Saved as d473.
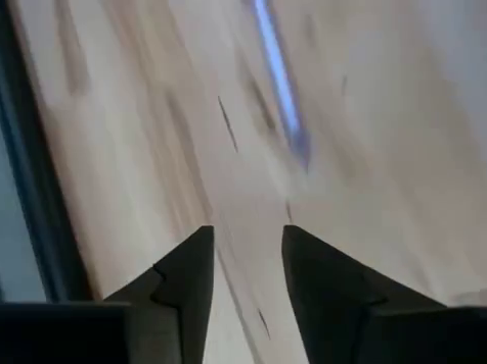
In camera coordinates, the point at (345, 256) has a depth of 83mm.
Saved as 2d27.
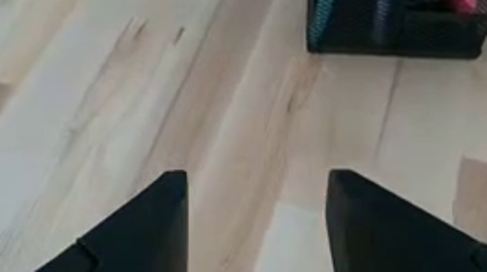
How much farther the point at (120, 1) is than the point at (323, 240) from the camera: 100mm.
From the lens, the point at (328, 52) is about 374mm away.
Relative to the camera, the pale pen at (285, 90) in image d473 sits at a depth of 167mm.
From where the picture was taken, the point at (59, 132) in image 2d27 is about 346mm away.
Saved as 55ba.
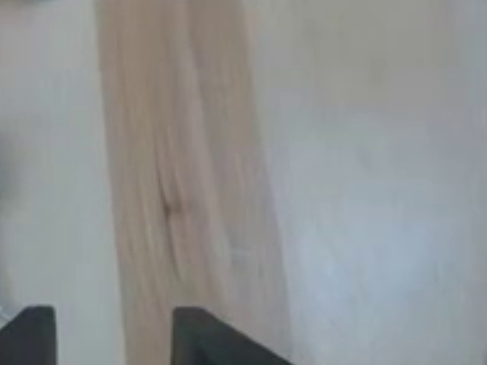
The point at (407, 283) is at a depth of 202mm.
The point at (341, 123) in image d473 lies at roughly 160mm from the camera.
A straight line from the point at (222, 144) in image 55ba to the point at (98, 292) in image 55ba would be 48mm long.
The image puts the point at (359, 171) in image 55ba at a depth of 206mm.
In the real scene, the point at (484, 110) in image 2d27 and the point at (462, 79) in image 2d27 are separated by 25mm, point to point.
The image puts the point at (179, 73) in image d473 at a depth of 185mm.
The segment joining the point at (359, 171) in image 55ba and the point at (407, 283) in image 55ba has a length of 29mm.
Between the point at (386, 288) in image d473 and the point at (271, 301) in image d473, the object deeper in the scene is the point at (271, 301) in image d473.
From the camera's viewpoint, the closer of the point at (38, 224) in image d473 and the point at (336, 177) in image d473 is the point at (336, 177) in image d473.
